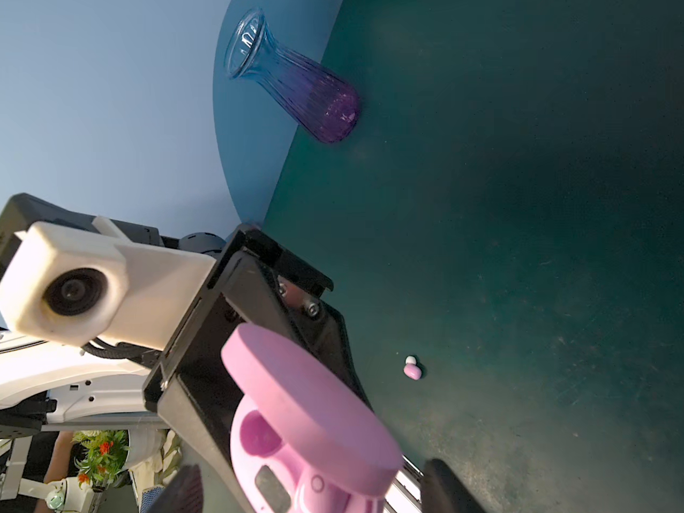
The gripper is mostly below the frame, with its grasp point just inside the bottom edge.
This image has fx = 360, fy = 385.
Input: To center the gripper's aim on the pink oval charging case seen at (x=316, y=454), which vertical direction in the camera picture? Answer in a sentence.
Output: Judging by the wrist camera, the tool tip reaches alignment with the pink oval charging case by moving up.
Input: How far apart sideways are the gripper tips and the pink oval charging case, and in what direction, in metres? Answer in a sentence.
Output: Seen from the wrist camera, the pink oval charging case is offset from the fingertips by 0.004 metres right.
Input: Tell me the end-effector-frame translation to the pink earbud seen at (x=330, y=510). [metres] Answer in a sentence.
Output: The move that takes the tool tip to the pink earbud seen at (x=330, y=510), in its own frame, is 0.008 metres right, 0.007 metres down and 0.001 metres back.
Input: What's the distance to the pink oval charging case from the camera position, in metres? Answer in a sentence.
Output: The camera sees the pink oval charging case at a depth of 0.083 metres.
